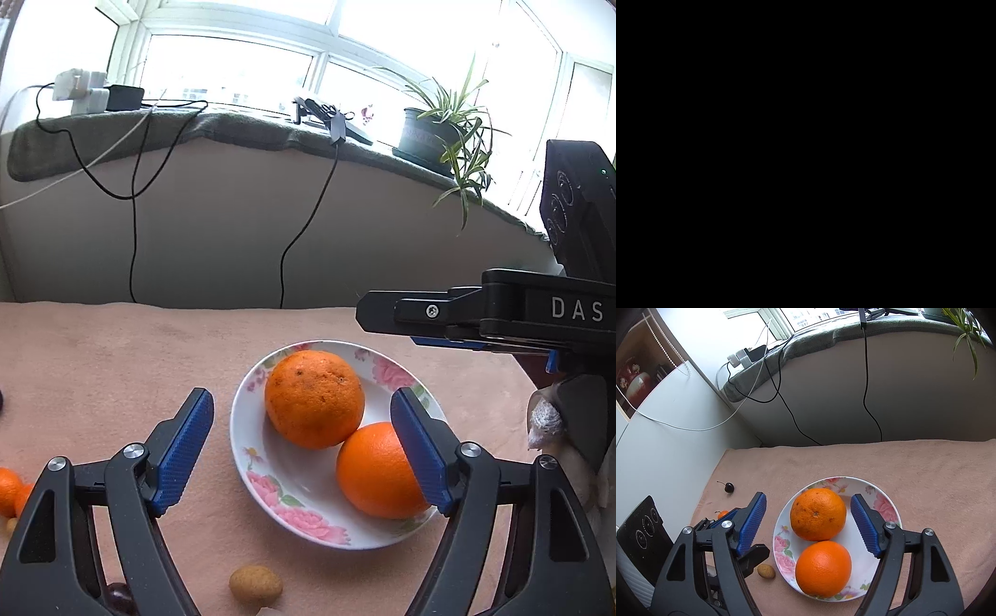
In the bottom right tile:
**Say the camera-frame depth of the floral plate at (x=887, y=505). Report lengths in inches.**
6.1 inches

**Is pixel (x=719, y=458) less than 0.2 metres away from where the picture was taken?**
no

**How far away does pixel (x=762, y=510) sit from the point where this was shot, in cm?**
10.1 centimetres

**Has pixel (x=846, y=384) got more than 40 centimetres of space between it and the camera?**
no

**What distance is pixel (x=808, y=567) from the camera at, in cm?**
11.7 centimetres

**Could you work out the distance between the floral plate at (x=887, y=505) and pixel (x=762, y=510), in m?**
0.145 metres

